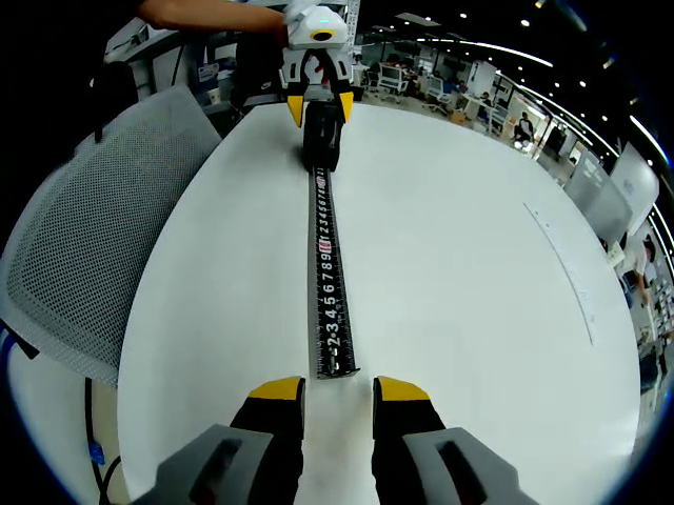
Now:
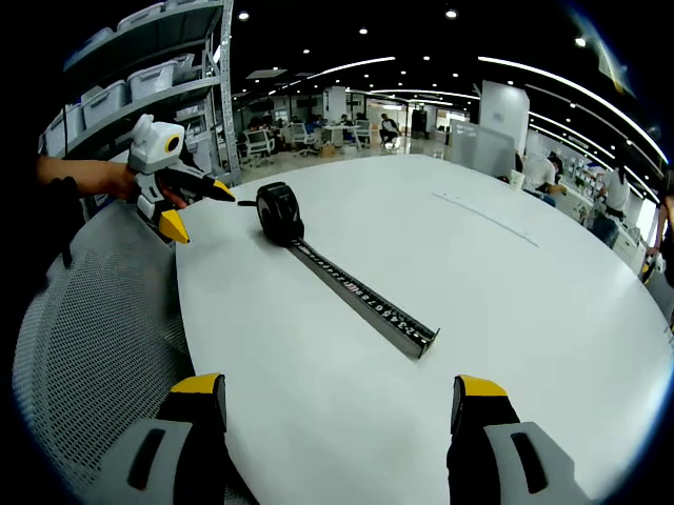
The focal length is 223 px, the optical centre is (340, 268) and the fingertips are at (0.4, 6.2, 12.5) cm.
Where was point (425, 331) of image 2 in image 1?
[347, 359]
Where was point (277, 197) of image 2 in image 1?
[328, 115]
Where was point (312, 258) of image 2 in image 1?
[319, 193]
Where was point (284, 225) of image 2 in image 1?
[315, 148]
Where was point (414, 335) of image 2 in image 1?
[334, 352]
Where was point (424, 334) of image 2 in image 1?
[345, 360]
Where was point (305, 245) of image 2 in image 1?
[327, 179]
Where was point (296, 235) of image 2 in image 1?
[327, 165]
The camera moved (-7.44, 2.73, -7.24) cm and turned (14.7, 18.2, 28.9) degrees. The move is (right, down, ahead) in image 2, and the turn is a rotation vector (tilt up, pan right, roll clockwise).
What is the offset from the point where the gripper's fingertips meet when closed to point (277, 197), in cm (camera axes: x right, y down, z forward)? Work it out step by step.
In image 1: (328, 115)
Lens distortion: too large to triangulate
Depth ≈ 29.2 cm
Right of the camera ≈ -8.7 cm
Down from the camera ≈ -9.9 cm
From the fingertips = (right, down, depth) - fingertips = (-8.7, -9.9, 29.2) - (0.4, 6.2, 12.5) = (-9.1, -16.1, 16.7) cm
Is that point where the fingertips would close? no
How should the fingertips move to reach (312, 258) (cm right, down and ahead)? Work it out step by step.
In image 1: (319, 193)
Lens distortion: small
With the camera's turn undone = (319, 193) rotated by (-14.7, -18.2, -28.9) degrees = (226, 285)
Disparity in x = 226 - 312 = -86 px
Pixels from centre = 226 - 340 = -114 px
Depth = (focal length × move right - pixels from centre × move ahead) / disparity = (223 × (-7.44) - (-114) × (-7.24)) / (-86) = (-1659.12 - 825.36) / (-86) = -2484.48 / (-86) = 28.9 cm
Right of the camera = (x - centre x) × depth / focal length = (312 - 340) × 28.9 / 223 = -3.6 cm
Down from the camera = (y - centre y) × depth / focal length = (258 - 268) × 28.9 / 223 = -1.3 cm
From the fingertips = (right, down, depth) - fingertips = (-3.6, -1.3, 28.9) - (0.4, 6.2, 12.5) = (-4.0, -7.5, 16.4) cm
Is that point where the fingertips would close? no
